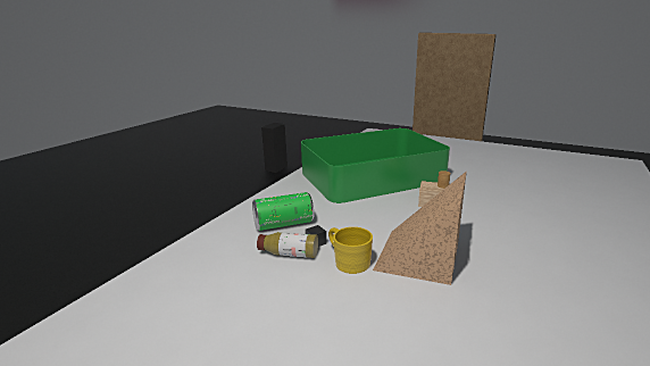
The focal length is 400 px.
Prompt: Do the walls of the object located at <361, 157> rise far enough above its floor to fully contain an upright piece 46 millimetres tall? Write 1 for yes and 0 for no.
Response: 1

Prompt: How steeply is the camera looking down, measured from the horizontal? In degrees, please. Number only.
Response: 22

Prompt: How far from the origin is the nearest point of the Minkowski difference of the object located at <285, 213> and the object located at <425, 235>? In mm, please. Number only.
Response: 168

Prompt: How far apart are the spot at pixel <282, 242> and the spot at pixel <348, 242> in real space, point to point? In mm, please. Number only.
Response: 122

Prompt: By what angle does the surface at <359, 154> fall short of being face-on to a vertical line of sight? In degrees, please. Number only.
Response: 90

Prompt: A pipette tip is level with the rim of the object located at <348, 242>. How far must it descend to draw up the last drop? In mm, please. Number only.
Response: 52

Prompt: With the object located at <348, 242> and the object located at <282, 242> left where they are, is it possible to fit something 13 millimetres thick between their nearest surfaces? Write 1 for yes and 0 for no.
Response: 1

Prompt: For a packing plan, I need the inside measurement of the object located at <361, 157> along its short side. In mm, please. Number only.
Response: 247

